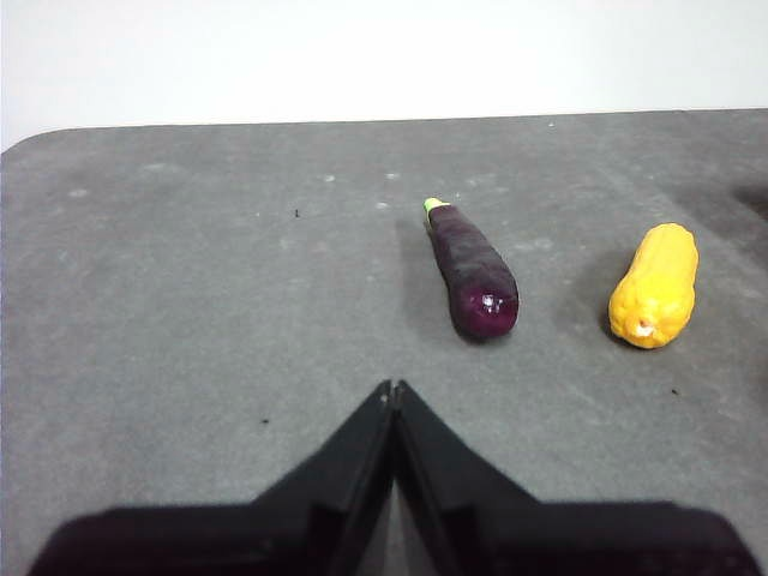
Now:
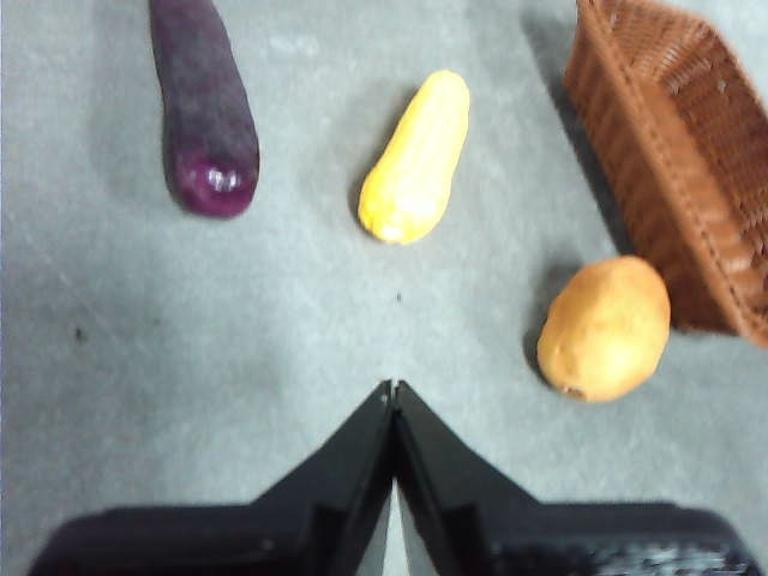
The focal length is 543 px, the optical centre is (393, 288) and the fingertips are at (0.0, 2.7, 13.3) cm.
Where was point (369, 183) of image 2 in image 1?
[613, 298]
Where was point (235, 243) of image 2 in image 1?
[510, 359]
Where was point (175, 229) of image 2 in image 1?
[465, 354]
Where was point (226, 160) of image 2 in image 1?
[493, 286]
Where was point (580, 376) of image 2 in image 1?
out of view
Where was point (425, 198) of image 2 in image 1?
[669, 293]
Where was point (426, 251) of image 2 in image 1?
[693, 356]
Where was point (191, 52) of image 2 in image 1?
[460, 243]
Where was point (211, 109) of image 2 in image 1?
[478, 263]
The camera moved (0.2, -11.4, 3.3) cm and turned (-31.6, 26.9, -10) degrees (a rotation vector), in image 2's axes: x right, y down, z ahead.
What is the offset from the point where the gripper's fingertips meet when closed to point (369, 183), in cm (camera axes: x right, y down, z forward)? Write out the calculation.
In image 1: (613, 298)
Lens distortion: small
With the camera's turn undone = (613, 298) rotated by (31.6, -26.9, 10) degrees = (376, -4)
Parallax in y = -4 - 183 = -187 px
Pixels from centre = -4 - 288 = -292 px
Depth = (focal length * move down - pixels from centre * move ahead) / parallax = (543 * (-11.4) - (-292) * 3.3) / (-187) = (-6190.2 - (-963.6)) / (-187) = -5226.6 / (-187) = 27.9 cm
Right of the camera = (x - centre x) * depth / focal length = (369 - 393) * 27.9 / 543 = -1.2 cm
Down from the camera = (y - centre y) * depth / focal length = (183 - 288) * 27.9 / 543 = -5.4 cm
From the fingertips = (right, down, depth) - fingertips = (-1.2, -5.4, 27.9) - (0.0, 2.7, 13.3) = (-1.2, -8.1, 14.6) cm
Would closing now pinch that exact spot? no
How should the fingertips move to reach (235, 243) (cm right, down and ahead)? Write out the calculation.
In image 1: (510, 359)
Lens distortion: small
With the camera's turn undone = (510, 359) rotated by (31.6, -26.9, 10) degrees = (257, 36)
Parallax in y = 36 - 243 = -207 px
Pixels from centre = 36 - 288 = -252 px
Depth = (focal length * move down - pixels from centre * move ahead) / parallax = (543 * (-11.4) - (-252) * 3.3) / (-207) = (-6190.2 - (-831.6)) / (-207) = -5358.6 / (-207) = 25.9 cm
Right of the camera = (x - centre x) * depth / focal length = (235 - 393) * 25.9 / 543 = -7.5 cm
Down from the camera = (y - centre y) * depth / focal length = (243 - 288) * 25.9 / 543 = -2.1 cm
From the fingertips = (right, down, depth) - fingertips = (-7.5, -2.1, 25.9) - (0.0, 2.7, 13.3) = (-7.5, -4.8, 12.6) cm
Would closing now pinch that exact spot? no
